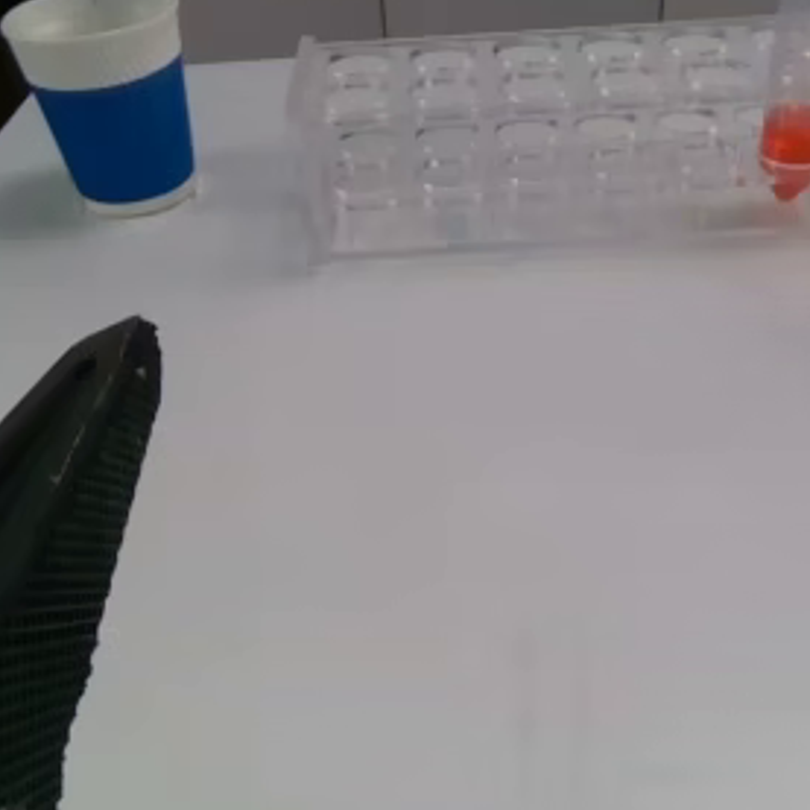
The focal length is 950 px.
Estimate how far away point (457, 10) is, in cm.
135.7
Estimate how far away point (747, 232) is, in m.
0.413
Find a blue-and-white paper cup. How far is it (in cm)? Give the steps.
Location: (106, 68)
Edge pixels: (41, 107), (184, 92)
Size in the image = √((184 − 41)² + (107 − 92)²) = 144 px
Real size ≈ 6.3 cm
Depth = focal length × real size / size in the image = 950 × 6.3 / 144 = 41.6 cm
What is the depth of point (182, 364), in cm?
37.0
